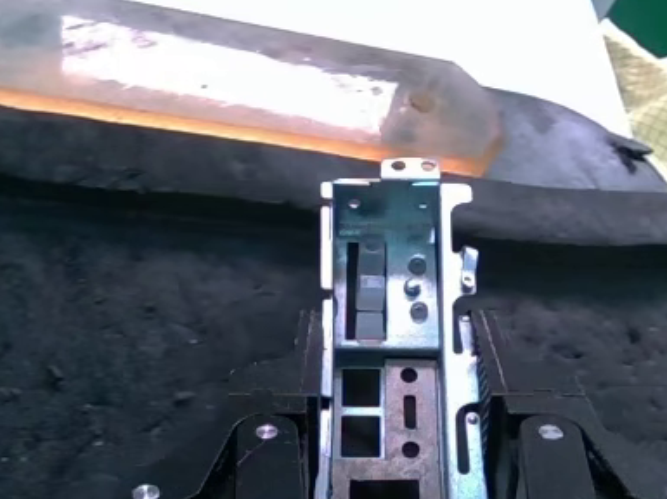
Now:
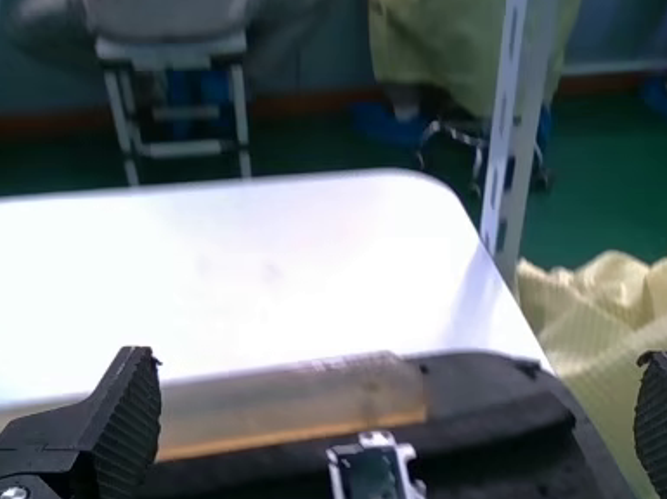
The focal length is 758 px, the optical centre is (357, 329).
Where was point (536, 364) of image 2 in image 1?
[641, 152]
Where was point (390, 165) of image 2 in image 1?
out of view
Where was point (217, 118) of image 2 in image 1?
out of view
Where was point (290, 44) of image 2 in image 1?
out of view
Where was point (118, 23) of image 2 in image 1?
out of view
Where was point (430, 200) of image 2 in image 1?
out of view
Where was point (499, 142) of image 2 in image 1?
out of view
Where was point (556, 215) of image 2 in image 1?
hidden
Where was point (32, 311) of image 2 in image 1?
out of view
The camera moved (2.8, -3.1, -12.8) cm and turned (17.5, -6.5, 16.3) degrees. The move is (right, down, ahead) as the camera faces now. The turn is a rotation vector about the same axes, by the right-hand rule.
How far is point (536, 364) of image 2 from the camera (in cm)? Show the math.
Same point in image 1: (641, 152)
Lens distortion: small
Without the rotation = (641, 152) rotated by (-17.5, 6.5, -16.3) degrees = (699, 296)
Parallax in x = 699 - 536 = 163 px
Pixels from centre = 699 - 357 = 342 px
Depth = (focal length * move right - pixels from centre * move ahead) / parallax = (758 * 2.8 - 342 * (-12.8)) / 163 = (2122.4 - (-4377.6)) / 163 = 6500 / 163 = 39.9 cm
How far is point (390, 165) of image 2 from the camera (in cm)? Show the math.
Same point in image 1: out of view, so can't triangulate
Estimated depth ≈ 225.5 cm
